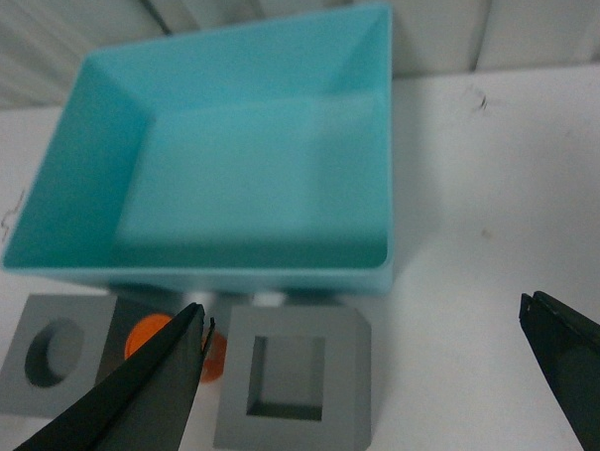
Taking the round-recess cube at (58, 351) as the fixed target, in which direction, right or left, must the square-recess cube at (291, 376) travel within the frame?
left
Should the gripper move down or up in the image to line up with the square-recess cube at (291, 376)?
down
